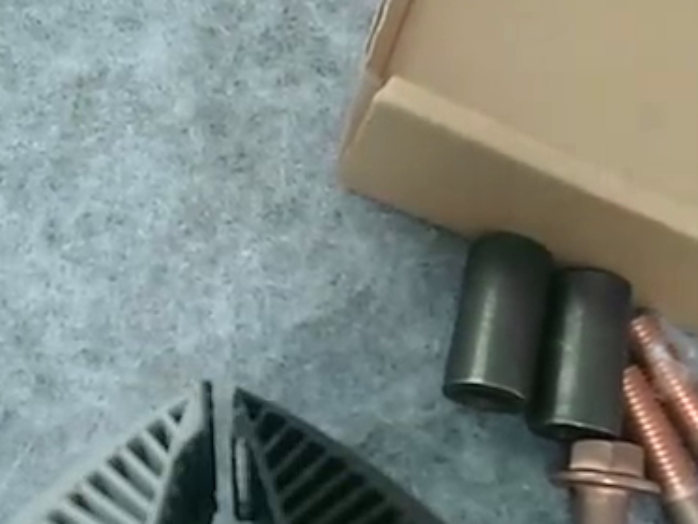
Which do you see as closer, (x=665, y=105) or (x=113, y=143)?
(x=113, y=143)

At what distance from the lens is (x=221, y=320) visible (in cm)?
17.5

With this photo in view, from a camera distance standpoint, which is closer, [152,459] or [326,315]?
[152,459]

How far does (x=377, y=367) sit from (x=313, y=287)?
0.02m

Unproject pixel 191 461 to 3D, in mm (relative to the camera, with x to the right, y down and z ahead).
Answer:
(-21, 27, 112)

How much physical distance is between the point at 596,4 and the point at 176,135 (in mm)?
113

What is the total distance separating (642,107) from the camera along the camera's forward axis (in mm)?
216

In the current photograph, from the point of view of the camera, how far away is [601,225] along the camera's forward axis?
166mm

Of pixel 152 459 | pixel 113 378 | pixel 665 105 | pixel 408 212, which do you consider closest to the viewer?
pixel 152 459

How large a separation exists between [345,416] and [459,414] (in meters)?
0.03

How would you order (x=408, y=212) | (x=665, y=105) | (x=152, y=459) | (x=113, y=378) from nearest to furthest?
(x=152, y=459), (x=113, y=378), (x=408, y=212), (x=665, y=105)

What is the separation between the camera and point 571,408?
0.17m

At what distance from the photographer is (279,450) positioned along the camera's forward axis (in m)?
0.12

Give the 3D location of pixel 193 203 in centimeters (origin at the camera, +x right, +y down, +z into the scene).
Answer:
(-3.4, -1.3, 18.4)

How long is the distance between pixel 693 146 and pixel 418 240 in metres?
0.08

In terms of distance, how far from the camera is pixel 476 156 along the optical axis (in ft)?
0.52

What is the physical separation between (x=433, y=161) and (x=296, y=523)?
87 mm

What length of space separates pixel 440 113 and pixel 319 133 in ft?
0.16

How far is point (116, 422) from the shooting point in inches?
6.44

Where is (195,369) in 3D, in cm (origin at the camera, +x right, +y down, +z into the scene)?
(-3.1, 2.2, 17.0)

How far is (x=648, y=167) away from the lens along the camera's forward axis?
0.688ft

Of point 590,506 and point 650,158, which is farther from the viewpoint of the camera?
point 650,158

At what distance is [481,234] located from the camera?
18.5 cm
